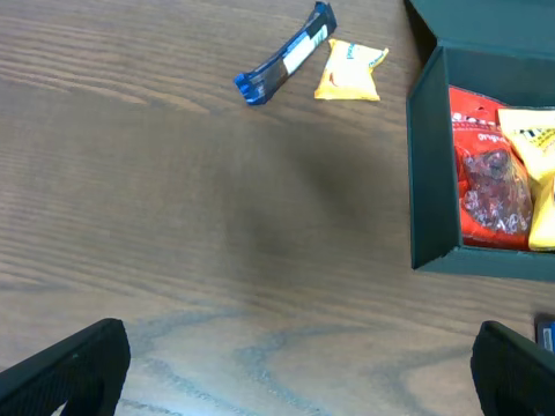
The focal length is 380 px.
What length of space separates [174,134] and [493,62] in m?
0.30

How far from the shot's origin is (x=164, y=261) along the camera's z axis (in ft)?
1.05

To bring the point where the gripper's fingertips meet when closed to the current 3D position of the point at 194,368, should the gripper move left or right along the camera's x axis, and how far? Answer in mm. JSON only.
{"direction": "left", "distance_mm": 68}

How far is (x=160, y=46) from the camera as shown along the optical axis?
1.303 feet

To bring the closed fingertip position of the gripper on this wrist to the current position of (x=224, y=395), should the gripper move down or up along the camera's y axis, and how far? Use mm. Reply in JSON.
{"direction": "down", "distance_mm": 109}

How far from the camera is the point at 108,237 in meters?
0.33

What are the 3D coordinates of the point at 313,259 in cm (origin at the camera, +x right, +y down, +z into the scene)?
(3.2, 4.5, 32.4)

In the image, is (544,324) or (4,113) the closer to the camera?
(544,324)

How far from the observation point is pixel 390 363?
0.30 m

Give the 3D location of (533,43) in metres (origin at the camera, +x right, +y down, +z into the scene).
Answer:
(0.233, -0.150, 0.326)

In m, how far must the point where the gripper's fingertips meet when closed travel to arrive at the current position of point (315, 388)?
0.22

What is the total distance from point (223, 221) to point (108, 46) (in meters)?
0.23

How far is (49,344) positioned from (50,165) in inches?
6.10

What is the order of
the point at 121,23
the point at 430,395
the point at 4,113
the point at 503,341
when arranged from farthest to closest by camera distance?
the point at 121,23
the point at 4,113
the point at 430,395
the point at 503,341

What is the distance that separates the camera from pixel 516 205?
1.007ft

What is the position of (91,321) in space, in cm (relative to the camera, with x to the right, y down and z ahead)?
(-14.6, 9.0, 30.2)

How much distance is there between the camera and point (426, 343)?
302 millimetres

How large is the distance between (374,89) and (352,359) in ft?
0.81

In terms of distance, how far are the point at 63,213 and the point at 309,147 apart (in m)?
0.23

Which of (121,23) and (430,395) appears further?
(121,23)

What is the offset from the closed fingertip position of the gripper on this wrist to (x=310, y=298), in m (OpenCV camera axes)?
(0.023, 0.042, 0.218)

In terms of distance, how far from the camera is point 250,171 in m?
0.35

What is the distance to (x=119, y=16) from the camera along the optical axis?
0.41 m

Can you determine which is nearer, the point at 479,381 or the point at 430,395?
the point at 479,381

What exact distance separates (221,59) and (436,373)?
0.36 meters

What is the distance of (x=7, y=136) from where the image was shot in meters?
0.36

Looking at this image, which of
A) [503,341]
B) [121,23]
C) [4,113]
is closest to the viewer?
[503,341]
